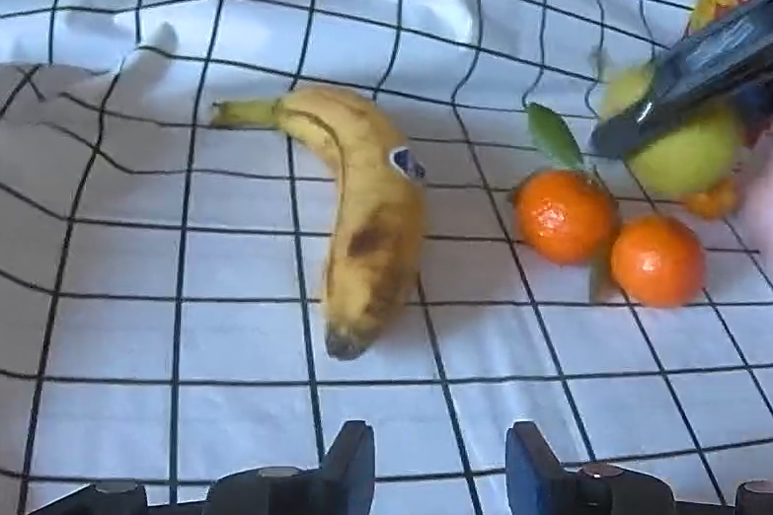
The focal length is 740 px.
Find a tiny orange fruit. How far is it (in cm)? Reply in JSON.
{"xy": [656, 261], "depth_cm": 30.0}
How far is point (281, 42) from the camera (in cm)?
35.9
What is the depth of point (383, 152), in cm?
30.1
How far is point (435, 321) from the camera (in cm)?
28.5
